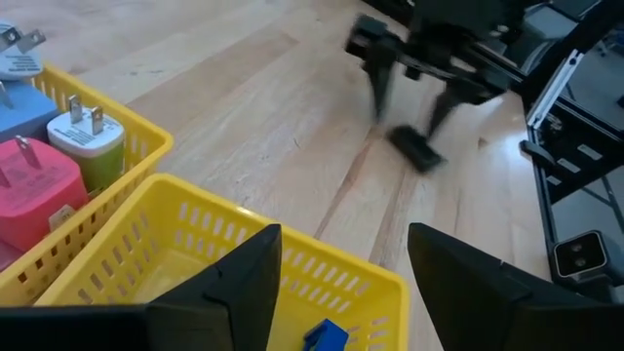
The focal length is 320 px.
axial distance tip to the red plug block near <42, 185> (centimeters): 2.7
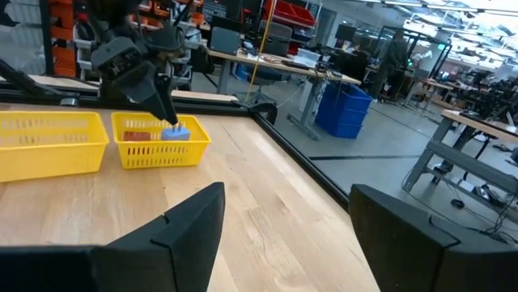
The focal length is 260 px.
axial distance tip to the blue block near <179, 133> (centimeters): 34.9
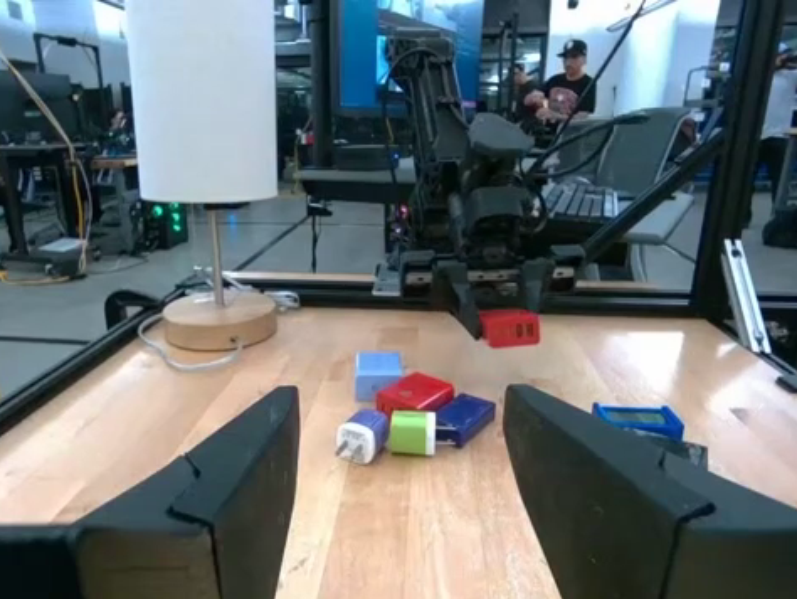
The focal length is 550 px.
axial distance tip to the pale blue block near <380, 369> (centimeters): 36.5
